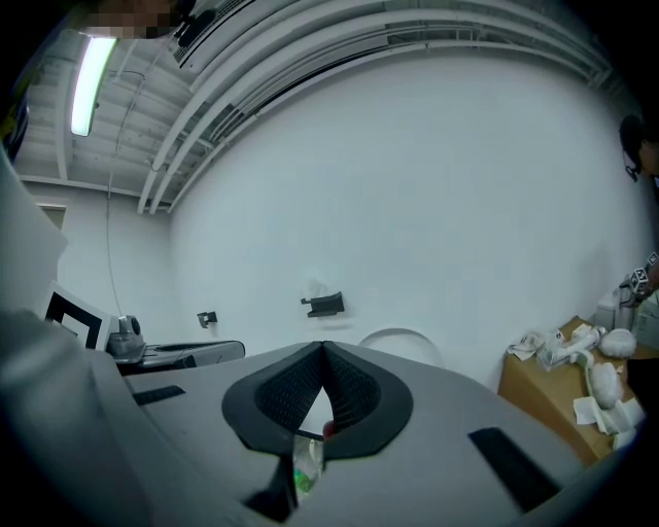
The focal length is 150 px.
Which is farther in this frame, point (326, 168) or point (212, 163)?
point (212, 163)

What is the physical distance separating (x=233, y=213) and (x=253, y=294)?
0.605 m

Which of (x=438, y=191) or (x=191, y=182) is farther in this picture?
(x=191, y=182)

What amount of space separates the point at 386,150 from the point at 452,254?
54.2cm

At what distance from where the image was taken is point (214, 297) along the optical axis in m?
1.105

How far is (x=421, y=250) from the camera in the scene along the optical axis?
567mm

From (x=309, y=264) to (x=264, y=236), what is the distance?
0.348m

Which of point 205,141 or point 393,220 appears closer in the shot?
point 393,220

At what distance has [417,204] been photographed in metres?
0.566

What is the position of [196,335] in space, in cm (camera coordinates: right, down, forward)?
(-142.3, 75.3, 131.5)

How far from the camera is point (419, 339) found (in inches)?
17.30

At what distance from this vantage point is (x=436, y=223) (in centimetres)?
54.0

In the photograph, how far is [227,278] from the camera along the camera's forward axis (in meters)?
1.023

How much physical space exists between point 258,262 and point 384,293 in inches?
28.10

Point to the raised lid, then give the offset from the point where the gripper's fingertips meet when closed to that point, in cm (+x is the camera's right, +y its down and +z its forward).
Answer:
[399,342], offset (24.6, 20.3, 35.9)

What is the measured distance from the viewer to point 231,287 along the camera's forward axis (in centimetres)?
100.6

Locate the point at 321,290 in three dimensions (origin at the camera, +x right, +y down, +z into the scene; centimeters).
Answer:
(-2.6, 11.2, 68.9)

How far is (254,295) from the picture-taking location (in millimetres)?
909
